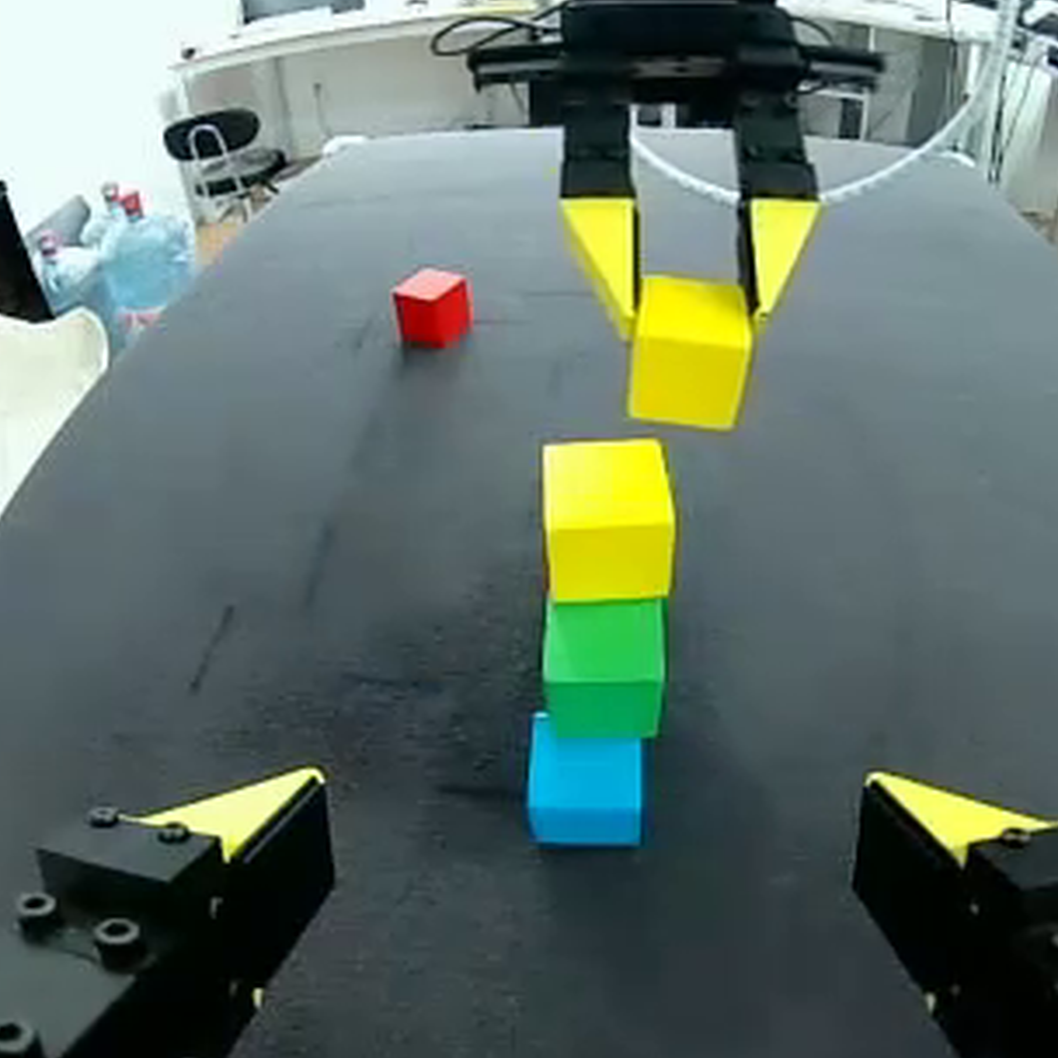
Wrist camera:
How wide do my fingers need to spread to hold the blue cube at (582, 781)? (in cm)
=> 3
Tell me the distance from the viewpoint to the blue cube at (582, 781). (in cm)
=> 19
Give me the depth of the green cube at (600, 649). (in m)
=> 0.19
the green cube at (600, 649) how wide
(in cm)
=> 3
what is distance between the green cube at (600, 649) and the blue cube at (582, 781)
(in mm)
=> 37
